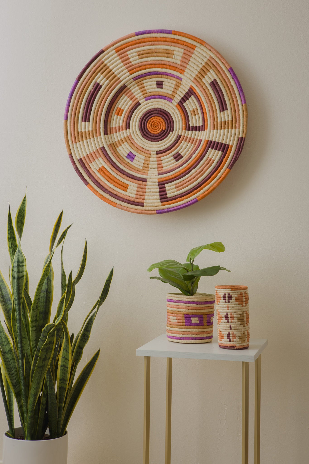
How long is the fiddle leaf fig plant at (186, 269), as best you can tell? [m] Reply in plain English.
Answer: That's around 0.23 m.
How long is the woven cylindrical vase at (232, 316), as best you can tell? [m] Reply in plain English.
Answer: That's around 0.17 m.
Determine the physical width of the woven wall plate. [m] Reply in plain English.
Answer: Roughly 0.57 m.
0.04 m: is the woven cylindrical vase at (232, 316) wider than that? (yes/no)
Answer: yes
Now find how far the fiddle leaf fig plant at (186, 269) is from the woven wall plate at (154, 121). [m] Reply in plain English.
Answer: 0.53 m
